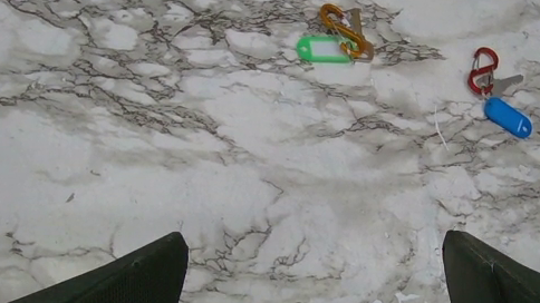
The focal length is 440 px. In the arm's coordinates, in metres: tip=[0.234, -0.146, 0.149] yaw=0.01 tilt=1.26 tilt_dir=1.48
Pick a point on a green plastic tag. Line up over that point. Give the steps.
Green plastic tag: pixel (314, 48)
Going straight down, the gripper lands at: (260, 293)
Offset right in the image ≈ 0.032 m
Offset up in the image ≈ 0.188 m
Image right, in the arm's axes = (cos(yaw), sin(yaw)) = (cos(0.01), sin(0.01)) = (1.000, 0.010)
Image up, in the arm's axes = (-sin(yaw), cos(yaw)) = (-0.010, 1.000)
Move = offset right · image right + offset up · image up = 0.032 · (1.000, 0.010) + 0.188 · (-0.010, 1.000) = (0.030, 0.188) m
Goal = tip + move = (0.234, -0.146) + (0.030, 0.188) = (0.264, 0.042) m
Distance to move = √(0.030² + 0.188²) = 0.190 m
Lined up before moving (within 0.02 m)? 0.190 ≥ 0.02, so no
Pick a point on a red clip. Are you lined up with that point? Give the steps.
Red clip: pixel (478, 70)
Going straight down, the gripper lands at: (260, 293)
Offset right in the image ≈ 0.177 m
Offset up in the image ≈ 0.193 m
Image right, in the arm's axes = (cos(yaw), sin(yaw)) = (cos(0.01), sin(0.01)) = (1.000, 0.010)
Image up, in the arm's axes = (-sin(yaw), cos(yaw)) = (-0.010, 1.000)
Move = offset right · image right + offset up · image up = 0.177 · (1.000, 0.010) + 0.193 · (-0.010, 1.000) = (0.175, 0.195) m
Goal = tip + move = (0.234, -0.146) + (0.175, 0.195) = (0.409, 0.049) m
Distance to move = √(0.175² + 0.195²) = 0.262 m
Lined up (within 0.02 m)? 0.262 ≥ 0.02, so no
